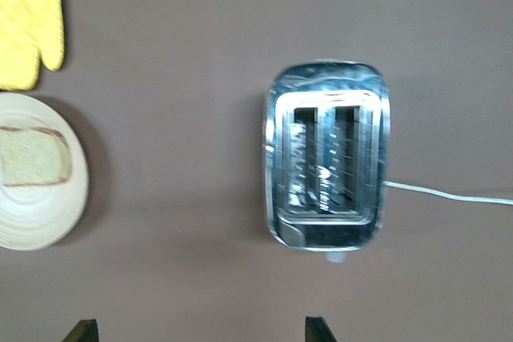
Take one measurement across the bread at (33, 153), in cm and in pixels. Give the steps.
Real size ~ 10.9 cm
Opposite edges: (33, 128), (35, 185)
Size in pixels = sqrt((35 - 33)**2 + (185 - 128)**2) = 57 px
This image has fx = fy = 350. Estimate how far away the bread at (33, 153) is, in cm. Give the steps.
Depth = focal length * real size / size in pixels = 350 * 10.9 / 57 = 66.9 cm
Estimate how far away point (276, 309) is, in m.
0.688
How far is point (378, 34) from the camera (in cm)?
59.0
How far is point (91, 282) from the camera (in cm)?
72.9
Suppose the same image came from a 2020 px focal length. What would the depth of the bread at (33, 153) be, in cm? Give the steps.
Depth = focal length * real size / size in pixels = 2020 * 10.9 / 57 = 386.3 cm
